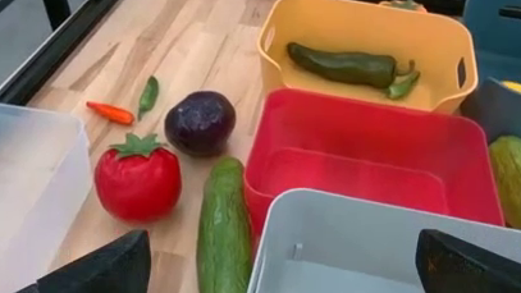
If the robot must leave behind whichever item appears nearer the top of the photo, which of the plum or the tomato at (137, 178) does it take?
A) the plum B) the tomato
B
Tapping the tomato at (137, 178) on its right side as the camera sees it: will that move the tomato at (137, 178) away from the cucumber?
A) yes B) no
A
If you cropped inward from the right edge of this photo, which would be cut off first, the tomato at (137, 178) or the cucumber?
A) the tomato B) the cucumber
B
